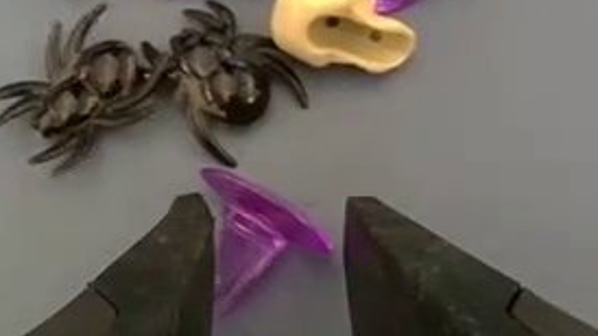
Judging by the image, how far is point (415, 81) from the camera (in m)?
0.13

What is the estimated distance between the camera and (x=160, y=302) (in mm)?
70

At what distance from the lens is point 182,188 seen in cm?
11.9

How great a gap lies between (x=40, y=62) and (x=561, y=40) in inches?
3.72

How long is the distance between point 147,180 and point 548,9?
7.8cm

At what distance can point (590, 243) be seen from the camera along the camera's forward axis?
11.8 cm

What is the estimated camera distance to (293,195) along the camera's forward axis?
119 mm

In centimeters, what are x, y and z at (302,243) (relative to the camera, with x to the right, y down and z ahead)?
(0.0, 1.2, 11.5)

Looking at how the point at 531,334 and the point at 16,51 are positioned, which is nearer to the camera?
the point at 531,334

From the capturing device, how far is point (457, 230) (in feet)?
0.39

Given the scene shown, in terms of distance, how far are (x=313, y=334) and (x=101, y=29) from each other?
0.07 meters

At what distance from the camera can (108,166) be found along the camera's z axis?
0.12 meters

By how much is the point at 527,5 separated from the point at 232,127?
58 mm

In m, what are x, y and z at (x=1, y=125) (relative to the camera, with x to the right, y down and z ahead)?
(-0.054, -0.008, 0.122)

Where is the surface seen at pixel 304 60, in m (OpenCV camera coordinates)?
(0.001, -0.019, 0.123)

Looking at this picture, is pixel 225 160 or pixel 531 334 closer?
pixel 531 334

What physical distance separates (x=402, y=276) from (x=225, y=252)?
0.04 meters

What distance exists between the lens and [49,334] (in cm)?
6.3

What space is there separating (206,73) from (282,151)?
1.9 cm

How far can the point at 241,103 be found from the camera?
0.12m

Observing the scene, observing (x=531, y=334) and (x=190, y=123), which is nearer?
(x=531, y=334)
